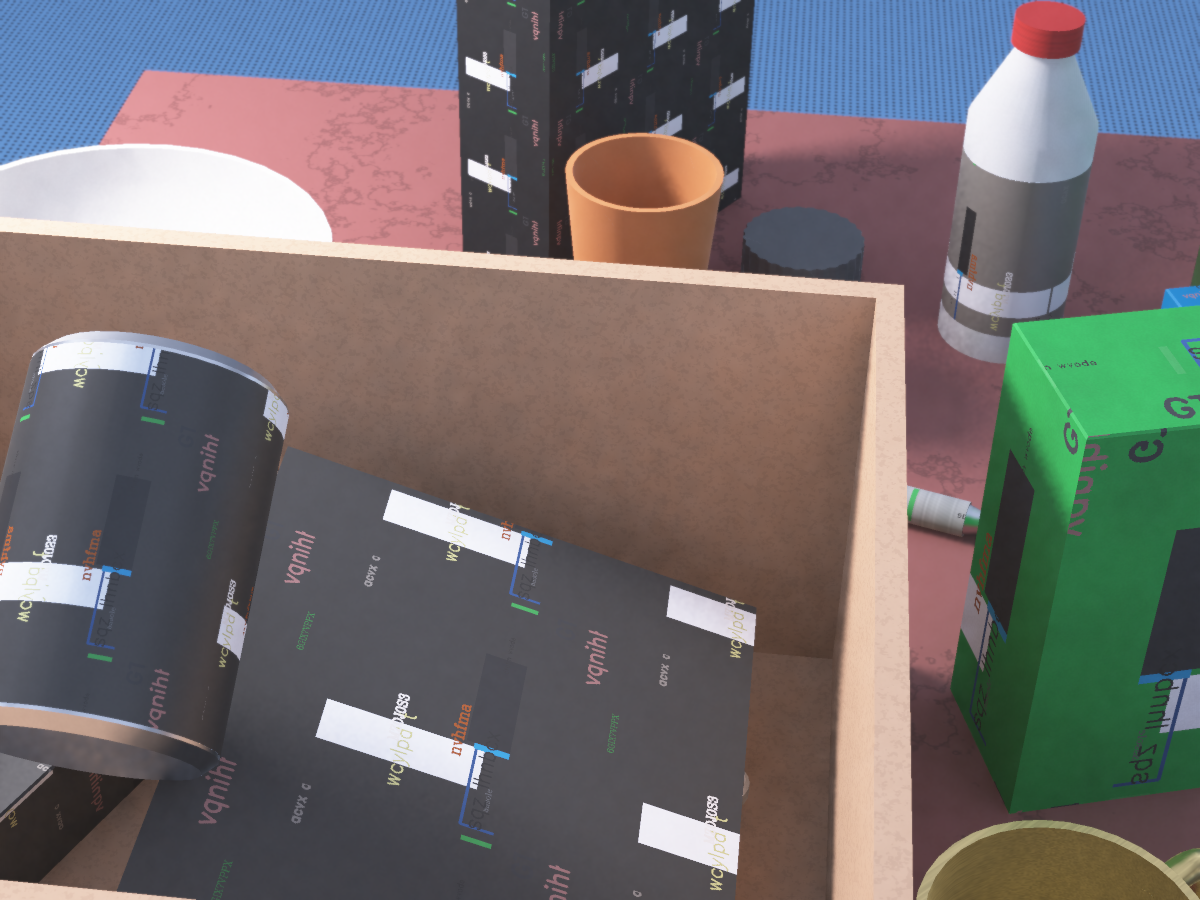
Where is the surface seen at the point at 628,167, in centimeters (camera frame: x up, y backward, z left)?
(12.6, -90.5, -1.3)

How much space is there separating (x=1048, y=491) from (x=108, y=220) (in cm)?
50.0

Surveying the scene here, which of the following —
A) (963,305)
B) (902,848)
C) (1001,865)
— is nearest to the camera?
(902,848)

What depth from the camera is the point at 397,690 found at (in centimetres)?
62.9

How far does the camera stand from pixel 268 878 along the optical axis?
56.0 cm

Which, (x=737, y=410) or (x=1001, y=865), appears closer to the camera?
(x=1001, y=865)

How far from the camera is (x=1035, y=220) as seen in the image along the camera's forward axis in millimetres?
906

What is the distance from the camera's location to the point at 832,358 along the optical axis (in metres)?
0.702

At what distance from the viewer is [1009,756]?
72.1 centimetres

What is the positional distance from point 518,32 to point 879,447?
0.349 meters

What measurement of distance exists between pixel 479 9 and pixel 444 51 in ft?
5.484

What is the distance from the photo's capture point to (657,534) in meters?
0.759

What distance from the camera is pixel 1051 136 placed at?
0.884m

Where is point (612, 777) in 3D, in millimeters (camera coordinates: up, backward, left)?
(-102, -633, -4)

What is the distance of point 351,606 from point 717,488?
0.158 metres

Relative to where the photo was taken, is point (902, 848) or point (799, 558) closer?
point (902, 848)

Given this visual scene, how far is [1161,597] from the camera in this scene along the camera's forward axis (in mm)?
675
